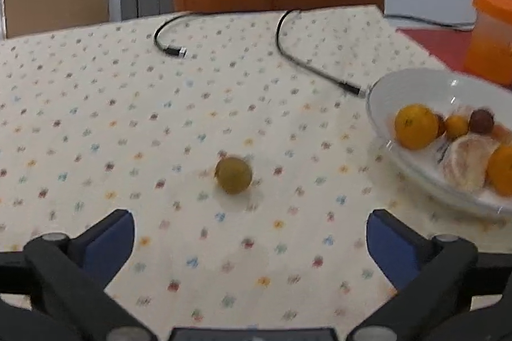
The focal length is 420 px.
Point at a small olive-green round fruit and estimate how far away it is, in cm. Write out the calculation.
Position in the image: (233, 173)
Edges: (225, 157), (242, 191)
Size in the image = sqrt((242 - 225)^2 + (191 - 157)^2) = 38 px
Real size: about 2.6 cm
Distance = focal length * real size / size in the image = 420 * 2.6 / 38 = 28.7 cm
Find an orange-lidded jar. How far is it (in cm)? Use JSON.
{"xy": [506, 20], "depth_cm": 43.1}
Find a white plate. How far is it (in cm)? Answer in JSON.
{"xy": [443, 92], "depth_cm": 39.0}
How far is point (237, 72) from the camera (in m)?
0.435
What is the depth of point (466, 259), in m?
0.084
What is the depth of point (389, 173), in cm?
31.9
